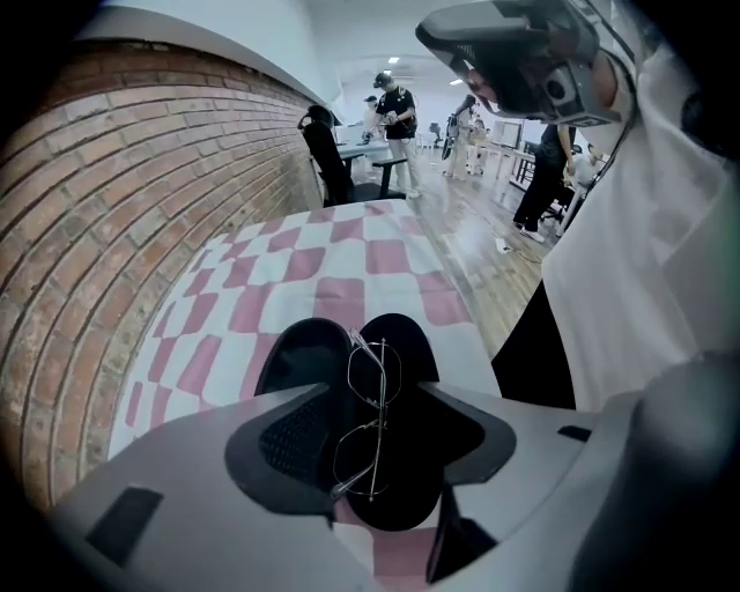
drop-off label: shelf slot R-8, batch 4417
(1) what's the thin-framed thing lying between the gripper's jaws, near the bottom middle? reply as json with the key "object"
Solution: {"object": "glasses"}
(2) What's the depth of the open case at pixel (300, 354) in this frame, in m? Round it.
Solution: roughly 0.15 metres
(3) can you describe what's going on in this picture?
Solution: a gripper is held over a pink and white checked cloth, with a pair of glasses resting on what looks like an open black case. there's a brick wall on the left, and several people are standing around a bright room with desks and chairs in the background. someone in a white top is close by on the right.
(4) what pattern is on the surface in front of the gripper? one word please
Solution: checked
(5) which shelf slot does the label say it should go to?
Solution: the label says it should go to shelf slot R-8.
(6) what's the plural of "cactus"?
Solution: cacti or cactuses
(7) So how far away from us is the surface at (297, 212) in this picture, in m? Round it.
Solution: roughly 1.14 metres
